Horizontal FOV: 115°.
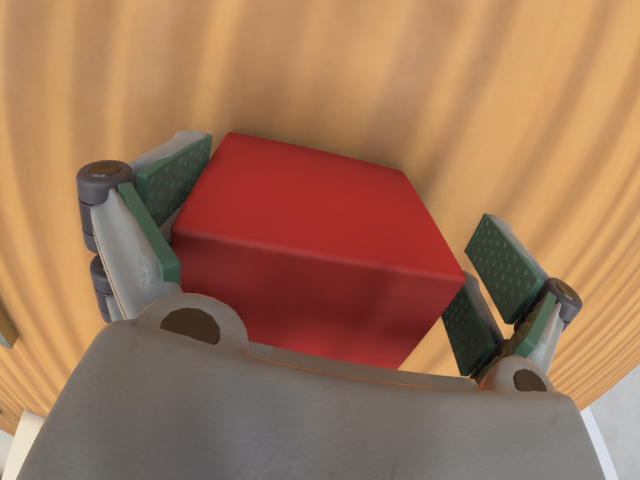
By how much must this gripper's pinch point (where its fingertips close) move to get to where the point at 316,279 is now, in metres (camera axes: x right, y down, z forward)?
(-0.009, 0.016, -0.040)

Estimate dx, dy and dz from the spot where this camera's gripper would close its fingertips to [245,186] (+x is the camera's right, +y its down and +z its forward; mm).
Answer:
(-32, -12, -27)

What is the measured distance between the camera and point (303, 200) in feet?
0.341

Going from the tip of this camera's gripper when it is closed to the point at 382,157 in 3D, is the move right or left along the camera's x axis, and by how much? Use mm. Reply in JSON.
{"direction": "right", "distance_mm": 23}

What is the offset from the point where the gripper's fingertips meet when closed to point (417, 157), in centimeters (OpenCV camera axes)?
(4.2, -3.7, 2.4)

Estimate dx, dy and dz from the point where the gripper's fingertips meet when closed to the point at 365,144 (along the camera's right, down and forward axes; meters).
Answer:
(0.014, -0.041, 0.019)

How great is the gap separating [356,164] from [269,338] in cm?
8.6

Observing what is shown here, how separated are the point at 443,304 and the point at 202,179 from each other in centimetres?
9.0

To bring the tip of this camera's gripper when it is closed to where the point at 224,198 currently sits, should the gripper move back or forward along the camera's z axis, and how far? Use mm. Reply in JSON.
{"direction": "back", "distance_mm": 36}

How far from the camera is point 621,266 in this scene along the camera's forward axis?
0.223 meters

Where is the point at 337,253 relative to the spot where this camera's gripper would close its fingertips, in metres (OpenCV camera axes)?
(-0.003, 0.009, -0.043)

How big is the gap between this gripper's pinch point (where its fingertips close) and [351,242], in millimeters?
37

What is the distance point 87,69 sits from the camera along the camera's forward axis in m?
0.111

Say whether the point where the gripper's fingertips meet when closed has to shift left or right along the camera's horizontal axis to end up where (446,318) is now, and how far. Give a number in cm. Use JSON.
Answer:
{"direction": "right", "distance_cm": 4.8}

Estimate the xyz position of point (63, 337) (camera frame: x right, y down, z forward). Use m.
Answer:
(-0.257, 0.098, 0.237)

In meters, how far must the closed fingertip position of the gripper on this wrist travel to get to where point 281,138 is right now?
0.052

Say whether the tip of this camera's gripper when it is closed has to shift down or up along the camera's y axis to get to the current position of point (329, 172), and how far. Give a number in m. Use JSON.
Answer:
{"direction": "up", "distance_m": 0.022}

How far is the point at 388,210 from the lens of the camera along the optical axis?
11.5 cm

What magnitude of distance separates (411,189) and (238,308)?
0.091m

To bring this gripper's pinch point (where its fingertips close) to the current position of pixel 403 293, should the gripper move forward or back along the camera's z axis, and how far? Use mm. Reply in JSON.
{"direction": "back", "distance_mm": 34}
